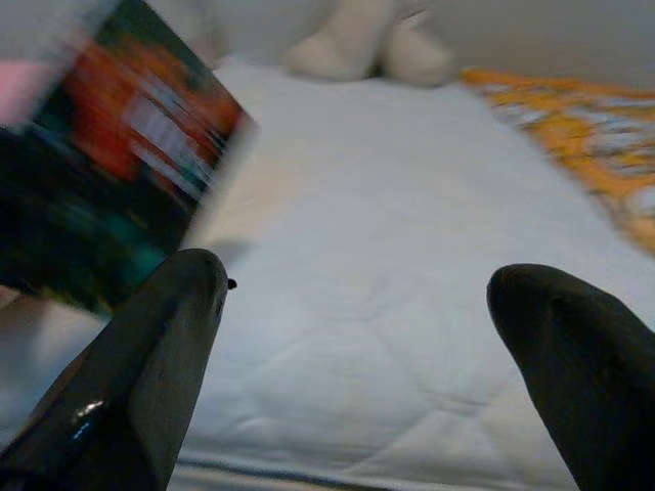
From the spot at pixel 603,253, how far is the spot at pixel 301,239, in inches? Straight line: 14.5 inches.
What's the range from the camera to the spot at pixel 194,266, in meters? It's 0.090 meters away.
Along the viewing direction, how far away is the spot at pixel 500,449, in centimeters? Roughly 32.0 centimeters.
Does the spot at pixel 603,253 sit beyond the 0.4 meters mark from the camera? yes
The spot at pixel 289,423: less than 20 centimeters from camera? no
